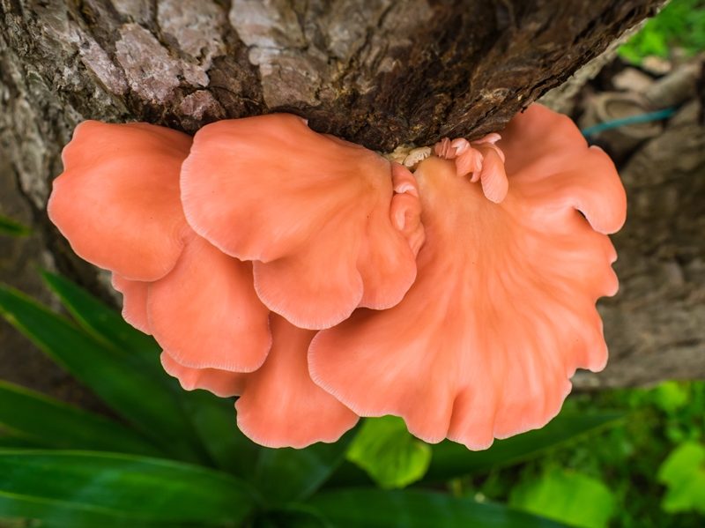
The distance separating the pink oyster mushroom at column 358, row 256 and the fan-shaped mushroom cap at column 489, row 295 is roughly 4.7 cm.
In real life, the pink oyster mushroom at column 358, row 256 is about 17.6 cm long.
